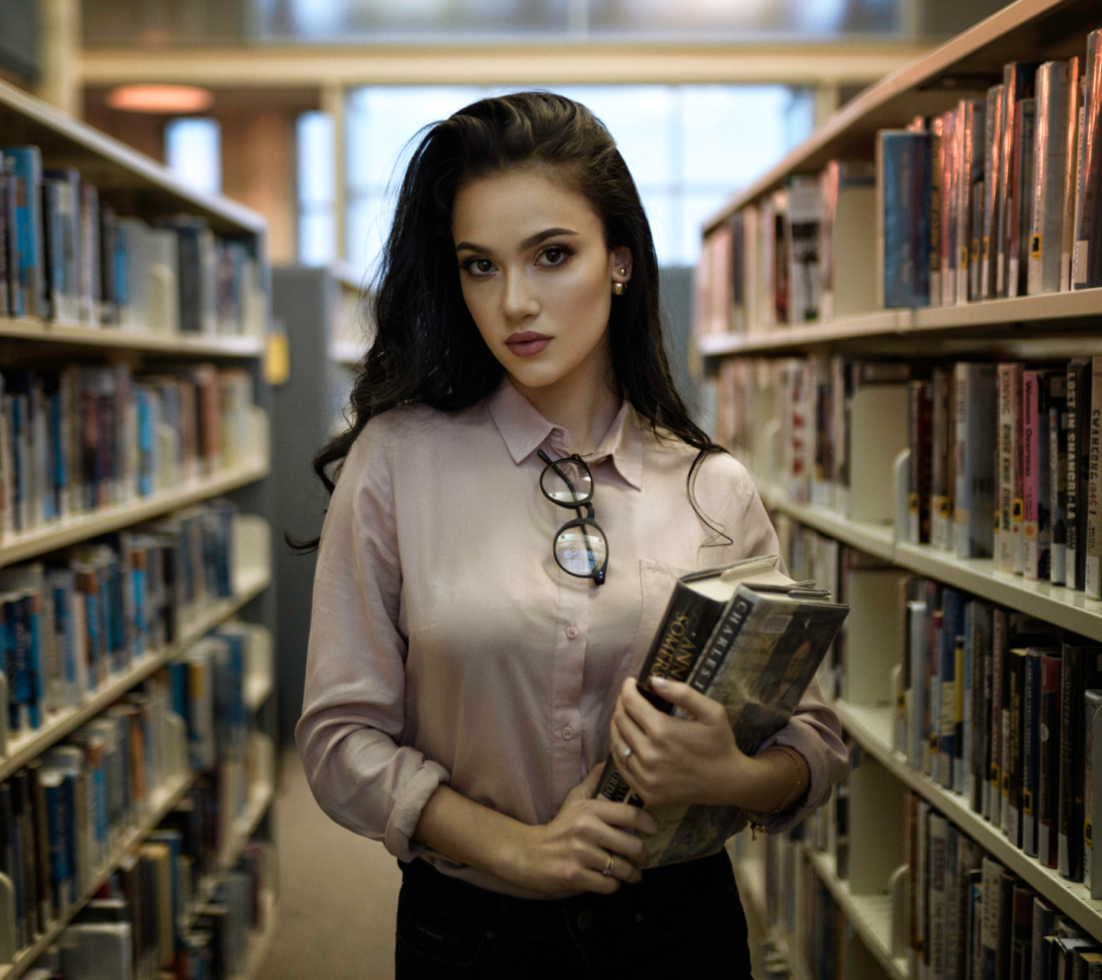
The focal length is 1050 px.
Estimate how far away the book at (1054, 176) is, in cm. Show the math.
Endpoints: (1058, 61), (1048, 292)
True size: about 26.0 cm
Size in the image = sqrt((1058 - 1048)^2 + (292 - 61)^2) = 231 px
Depth = focal length * true size / size in the image = 1050 * 26.0 / 231 = 118.2 cm
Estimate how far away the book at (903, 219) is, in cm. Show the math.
Endpoints: (903, 129), (903, 307)
True size: about 26.7 cm
Size in the image = 307 - 129 = 178 px
Depth = focal length * true size / size in the image = 1050 * 26.7 / 178 = 157.5 cm
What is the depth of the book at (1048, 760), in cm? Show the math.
Endpoints: (1050, 653), (1046, 865)
True size: about 24.7 cm
Size in the image = sqrt((1050 - 1046)^2 + (865 - 653)^2) = 212 px
Depth = focal length * true size / size in the image = 1050 * 24.7 / 212 = 122.3 cm
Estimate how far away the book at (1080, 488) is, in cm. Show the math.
Endpoints: (1078, 358), (1077, 589)
True size: about 26.0 cm
Size in the image = sqrt((1078 - 1077)^2 + (589 - 358)^2) = 231 px
Depth = focal length * true size / size in the image = 1050 * 26.0 / 231 = 118.2 cm
